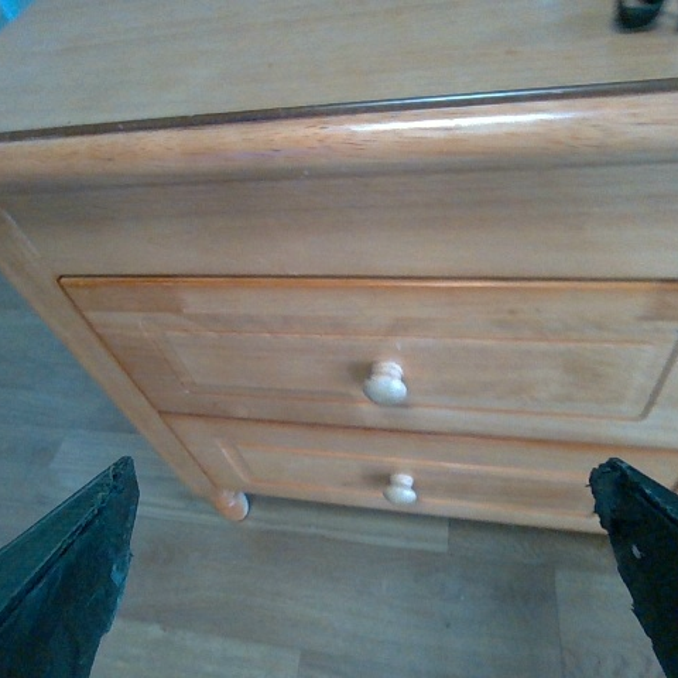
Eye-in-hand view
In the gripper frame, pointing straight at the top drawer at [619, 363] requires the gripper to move down.
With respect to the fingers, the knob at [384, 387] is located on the right.
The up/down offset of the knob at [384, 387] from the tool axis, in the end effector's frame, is 10.6 centimetres down.
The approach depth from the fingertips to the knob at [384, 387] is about 18.3 centimetres.
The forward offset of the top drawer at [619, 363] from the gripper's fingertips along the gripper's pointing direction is 16.6 centimetres.
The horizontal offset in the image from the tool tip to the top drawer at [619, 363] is 14.7 centimetres to the right.
